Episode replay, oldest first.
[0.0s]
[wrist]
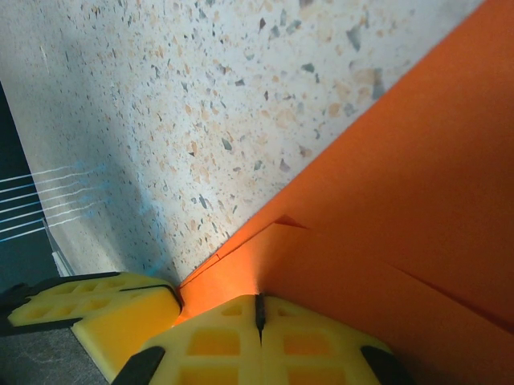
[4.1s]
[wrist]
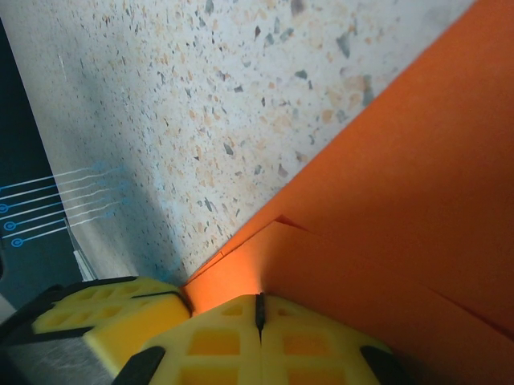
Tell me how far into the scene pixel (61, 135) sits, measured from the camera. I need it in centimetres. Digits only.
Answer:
32.6
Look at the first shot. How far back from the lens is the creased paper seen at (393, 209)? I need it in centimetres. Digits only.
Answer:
5.3
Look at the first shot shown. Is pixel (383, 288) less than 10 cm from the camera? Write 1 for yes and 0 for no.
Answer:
1
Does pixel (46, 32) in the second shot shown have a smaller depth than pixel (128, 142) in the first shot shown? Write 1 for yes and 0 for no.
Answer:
0
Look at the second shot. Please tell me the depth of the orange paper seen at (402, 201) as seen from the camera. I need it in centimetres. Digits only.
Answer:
5.0
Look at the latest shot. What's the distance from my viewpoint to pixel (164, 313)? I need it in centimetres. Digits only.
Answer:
13.6
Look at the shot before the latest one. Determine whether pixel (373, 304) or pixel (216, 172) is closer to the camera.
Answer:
pixel (373, 304)
